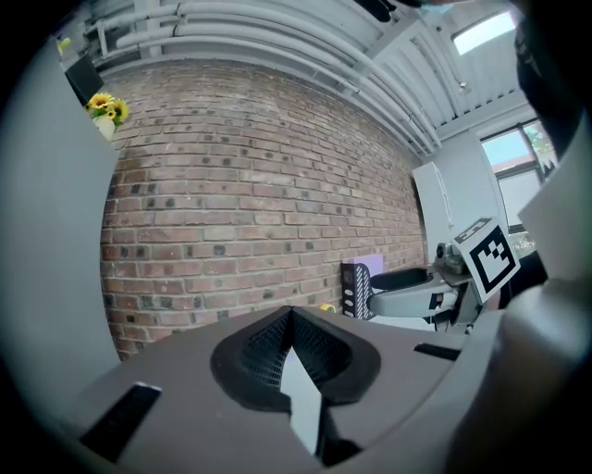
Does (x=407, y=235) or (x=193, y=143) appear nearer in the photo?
(x=193, y=143)

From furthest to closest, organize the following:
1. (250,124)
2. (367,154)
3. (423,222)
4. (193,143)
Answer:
(423,222) > (367,154) > (250,124) > (193,143)

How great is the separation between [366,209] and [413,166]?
5.598 feet

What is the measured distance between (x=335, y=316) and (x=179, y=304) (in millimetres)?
538

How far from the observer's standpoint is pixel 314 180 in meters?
0.672

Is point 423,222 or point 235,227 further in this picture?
point 423,222

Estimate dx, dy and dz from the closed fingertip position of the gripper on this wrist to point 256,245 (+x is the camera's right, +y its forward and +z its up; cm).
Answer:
(-15.4, 40.6, 1.9)

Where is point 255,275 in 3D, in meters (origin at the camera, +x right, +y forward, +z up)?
(-0.148, 0.500, -0.144)

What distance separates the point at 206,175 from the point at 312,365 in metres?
0.614

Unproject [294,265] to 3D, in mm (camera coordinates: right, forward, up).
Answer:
(-4, 572, -118)

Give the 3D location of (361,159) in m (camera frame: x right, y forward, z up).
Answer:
(0.482, 0.896, 0.566)

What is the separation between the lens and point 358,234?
2.504 feet

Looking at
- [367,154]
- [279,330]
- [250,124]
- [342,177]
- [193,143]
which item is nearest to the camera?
[279,330]

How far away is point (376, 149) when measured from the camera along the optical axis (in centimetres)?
105.5

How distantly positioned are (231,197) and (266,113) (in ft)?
1.780

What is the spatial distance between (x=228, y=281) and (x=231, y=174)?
41.2 centimetres

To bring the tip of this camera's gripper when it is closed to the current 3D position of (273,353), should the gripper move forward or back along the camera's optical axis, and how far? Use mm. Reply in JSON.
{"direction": "back", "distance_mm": 34}

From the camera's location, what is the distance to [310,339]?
79 mm

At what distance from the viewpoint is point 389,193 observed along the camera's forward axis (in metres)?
1.013

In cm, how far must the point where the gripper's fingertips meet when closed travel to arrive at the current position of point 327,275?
56.2

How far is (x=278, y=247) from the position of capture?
21.74 inches

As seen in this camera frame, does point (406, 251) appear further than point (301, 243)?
Yes

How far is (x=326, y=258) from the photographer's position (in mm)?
646

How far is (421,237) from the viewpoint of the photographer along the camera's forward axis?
1.260 m

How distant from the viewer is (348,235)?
2.378 feet

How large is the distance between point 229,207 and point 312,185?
0.398 m

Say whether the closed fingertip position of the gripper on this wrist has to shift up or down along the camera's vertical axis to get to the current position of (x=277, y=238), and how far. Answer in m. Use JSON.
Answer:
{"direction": "up", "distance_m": 0.047}
